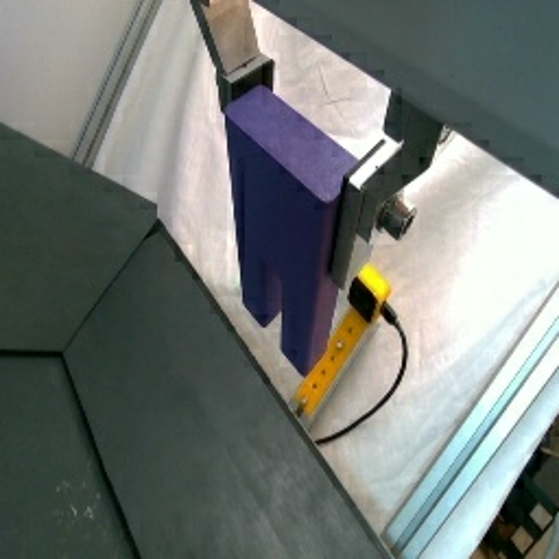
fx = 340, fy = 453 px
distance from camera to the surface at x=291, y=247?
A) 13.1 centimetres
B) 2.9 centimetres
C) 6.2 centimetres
A
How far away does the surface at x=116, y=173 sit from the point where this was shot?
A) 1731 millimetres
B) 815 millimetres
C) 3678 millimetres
B
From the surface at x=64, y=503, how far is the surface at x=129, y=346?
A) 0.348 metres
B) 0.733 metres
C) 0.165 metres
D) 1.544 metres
C
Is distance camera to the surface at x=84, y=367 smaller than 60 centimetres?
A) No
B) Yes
B
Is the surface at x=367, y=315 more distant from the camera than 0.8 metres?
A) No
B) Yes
A
